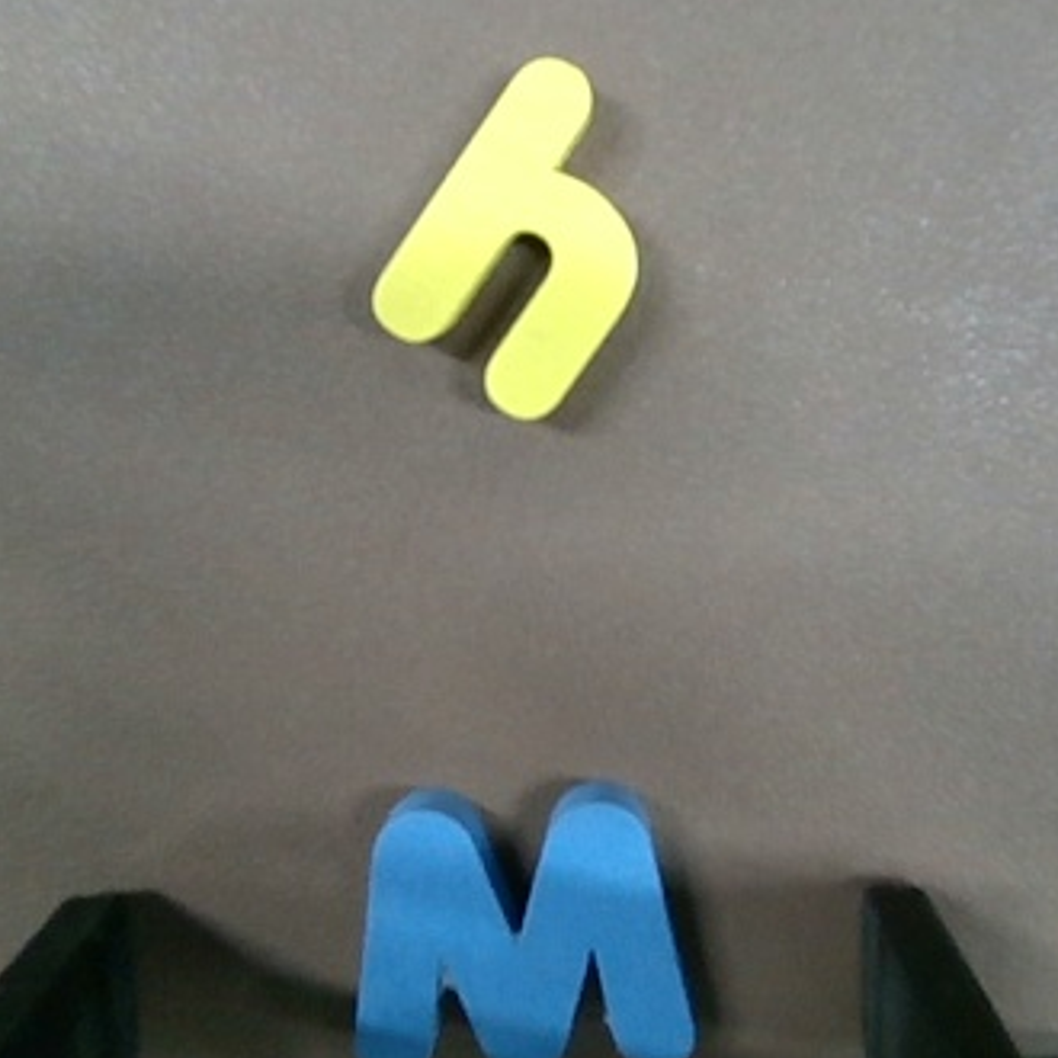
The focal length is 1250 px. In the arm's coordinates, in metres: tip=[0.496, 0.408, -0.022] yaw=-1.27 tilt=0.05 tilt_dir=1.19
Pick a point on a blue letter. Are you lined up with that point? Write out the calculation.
Blue letter: pixel (440, 918)
Where the gripper would land: (499, 908)
Offset right in the image ≈ -0.004 m
Offset up in the image ≈ 0.010 m
Image right, in the arm's axes = (cos(yaw), sin(yaw)) = (cos(-1.27), sin(-1.27)) = (0.296, -0.955)
Image up, in the arm's axes = (-sin(yaw), cos(yaw)) = (0.955, 0.296)
Move = offset right × image right + offset up × image up = -0.004 × (0.296, -0.955) + 0.010 × (0.955, 0.296) = (0.008, 0.007) m
New position = tip + move = (0.496, 0.408) + (0.008, 0.007) = (0.504, 0.415) m
Length of the move = √(0.008² + 0.007²) = 0.011 m
Lined up (within 0.02 m)? 0.011 < 0.02, so yes
